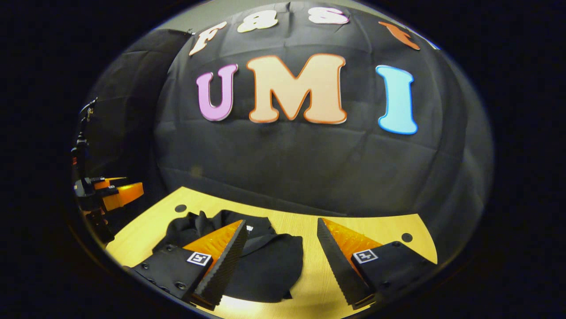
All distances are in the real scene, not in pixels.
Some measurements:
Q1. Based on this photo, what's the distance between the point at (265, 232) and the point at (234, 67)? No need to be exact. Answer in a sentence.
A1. The straight-line distance between the point at (265, 232) and the point at (234, 67) is 29 in.

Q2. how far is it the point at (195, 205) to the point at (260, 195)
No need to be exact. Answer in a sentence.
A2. The estimated distance from the point at (260, 195) to the point at (195, 205) is 12 in.

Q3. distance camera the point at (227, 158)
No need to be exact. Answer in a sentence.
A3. Seen from the camera, the point at (227, 158) lies at a depth of 26 in.

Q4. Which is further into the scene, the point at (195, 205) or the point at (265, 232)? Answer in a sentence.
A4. Ranking the point at (195, 205) and the point at (265, 232) by depth, the farther comes out as the point at (195, 205).

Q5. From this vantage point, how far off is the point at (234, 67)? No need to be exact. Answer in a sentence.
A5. The point at (234, 67) is at a depth of 18 in.

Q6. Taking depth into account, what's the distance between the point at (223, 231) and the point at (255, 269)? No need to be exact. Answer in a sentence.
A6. The real-world distance between the point at (223, 231) and the point at (255, 269) is approximately 10 in.

